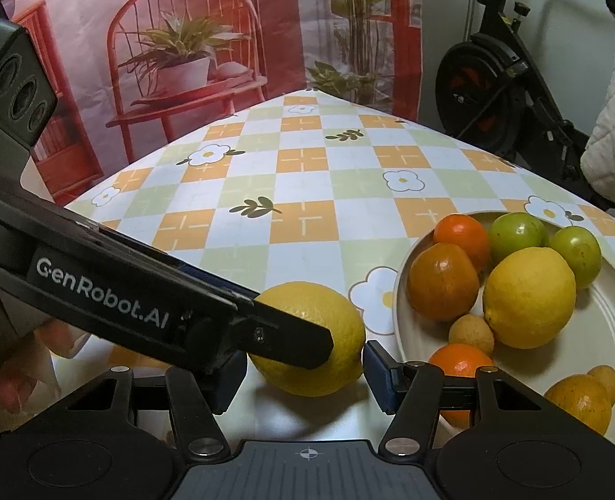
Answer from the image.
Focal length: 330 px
Measured from the camera, pixel (378,329) is 20.0 centimetres away.
From where the picture was taken, pixel (289,382) is about 13.4 centimetres away.
Seen from the camera, pixel (62,348) lies at a depth of 10.1 centimetres.
Of pixel (497,181) and pixel (486,380), the more remote from the camera is pixel (497,181).
